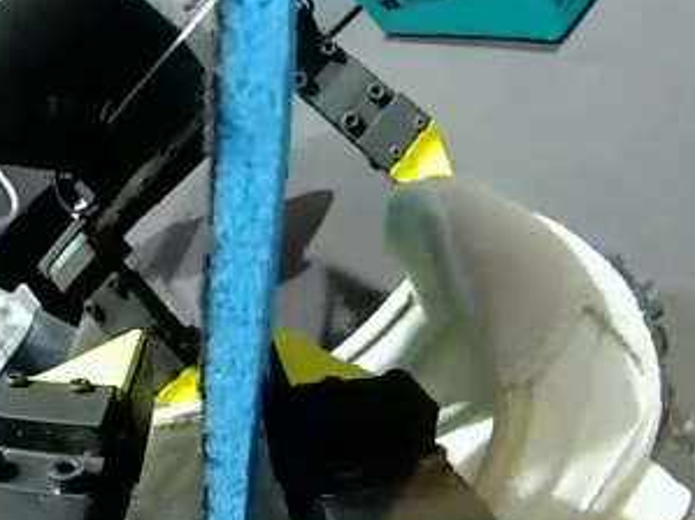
**Which of these is closer to the viewer: pixel (514, 179) or pixel (382, 175)?**
pixel (514, 179)

**Pixel (161, 170) or pixel (10, 131), which one's closer?**
pixel (10, 131)

**Find the depth of pixel (94, 240). In cm, please.**
15.7

**How far off is pixel (503, 87) from whoever took this picture (cm)?**
34.6

**What is the depth value of pixel (419, 421) (cm)?**
8.7

**How far off is pixel (382, 175) from pixel (419, 421) (cm)?**
32.3

**Any idea how far pixel (161, 170) is from pixel (514, 179) (cm)?**
20.2

